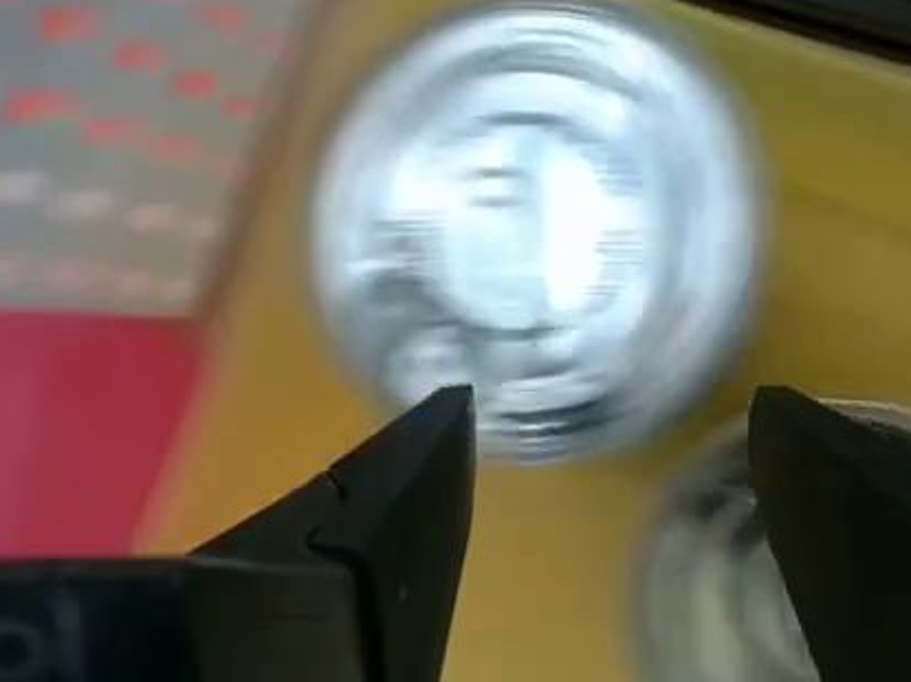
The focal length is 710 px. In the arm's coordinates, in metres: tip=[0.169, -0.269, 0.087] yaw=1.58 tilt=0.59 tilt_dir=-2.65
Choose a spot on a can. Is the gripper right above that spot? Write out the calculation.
Can: pixel (533, 221)
Where the gripper would land: (626, 410)
Gap right in the picture ≈ -0.013 m
Gap up in the picture ≈ 0.031 m
Picture right, in the arm's axes = (cos(yaw), sin(yaw)) = (cos(1.58), sin(1.58)) = (-0.009, 1.000)
Picture up, in the arm's axes = (-sin(yaw), cos(yaw)) = (-1.000, -0.009)
Move = gap right × picture right + gap up × picture up = -0.013 × (-0.009, 1.000) + 0.031 × (-1.000, -0.009) = (-0.031, -0.013) m
New position = tip + move = (0.169, -0.269) + (-0.031, -0.013) = (0.138, -0.282) m
Length of the move = √((-0.031)² + (-0.013)²) = 0.034 m
Lined up (within 0.02 m)? 0.034 ≥ 0.02, so no
